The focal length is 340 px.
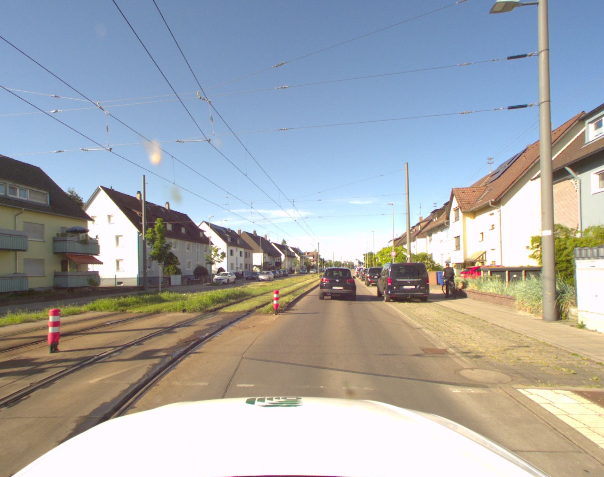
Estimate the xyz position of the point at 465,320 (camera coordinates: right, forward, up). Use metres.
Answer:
(4.69, 10.29, -2.40)

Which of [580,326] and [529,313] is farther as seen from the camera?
[529,313]

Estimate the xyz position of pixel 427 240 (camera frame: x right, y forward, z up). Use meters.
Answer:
(17.29, 50.05, -0.51)

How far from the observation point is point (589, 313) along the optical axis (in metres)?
8.32

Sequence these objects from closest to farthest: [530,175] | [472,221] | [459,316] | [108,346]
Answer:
1. [108,346]
2. [459,316]
3. [530,175]
4. [472,221]

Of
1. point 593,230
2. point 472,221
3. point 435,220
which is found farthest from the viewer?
point 435,220

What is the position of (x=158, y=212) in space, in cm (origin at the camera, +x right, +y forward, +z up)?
(-2145, 4918, 376)

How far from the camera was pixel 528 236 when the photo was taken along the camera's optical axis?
1054 inches

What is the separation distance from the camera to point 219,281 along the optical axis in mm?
38905

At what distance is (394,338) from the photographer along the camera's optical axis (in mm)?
7886

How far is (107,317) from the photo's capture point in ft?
35.5

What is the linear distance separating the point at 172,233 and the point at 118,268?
10.3 m

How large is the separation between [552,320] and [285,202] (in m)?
21.9

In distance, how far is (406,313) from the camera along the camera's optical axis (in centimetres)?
1236

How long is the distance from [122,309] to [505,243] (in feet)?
86.0

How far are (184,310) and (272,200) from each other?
18.3 m

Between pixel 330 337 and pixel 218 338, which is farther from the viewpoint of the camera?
pixel 330 337

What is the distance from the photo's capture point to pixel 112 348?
6.27 meters

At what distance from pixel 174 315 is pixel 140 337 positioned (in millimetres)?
3885

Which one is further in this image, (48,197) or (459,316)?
(48,197)

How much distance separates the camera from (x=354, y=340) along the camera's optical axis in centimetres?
745

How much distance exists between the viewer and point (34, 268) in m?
24.4

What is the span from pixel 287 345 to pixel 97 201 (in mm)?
40674
